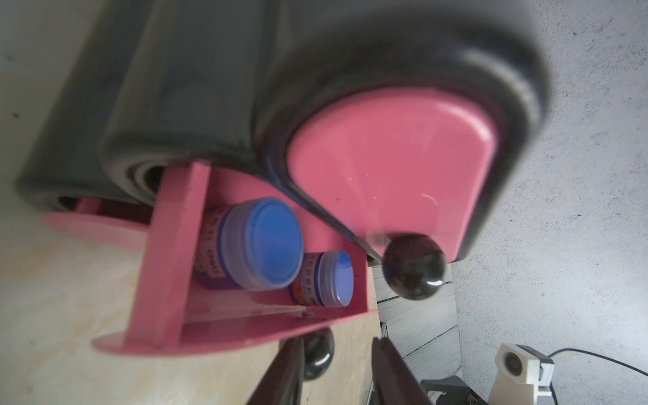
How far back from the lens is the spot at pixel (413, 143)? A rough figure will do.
About 5 cm.
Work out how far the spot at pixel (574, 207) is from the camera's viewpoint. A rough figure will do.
48 cm or so.
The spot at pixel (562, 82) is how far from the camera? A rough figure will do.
45 cm, roughly.
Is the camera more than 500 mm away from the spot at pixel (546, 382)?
No.
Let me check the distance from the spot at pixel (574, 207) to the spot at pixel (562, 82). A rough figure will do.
Around 24 cm, point to point.
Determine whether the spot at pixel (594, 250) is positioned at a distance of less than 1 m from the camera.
Yes.
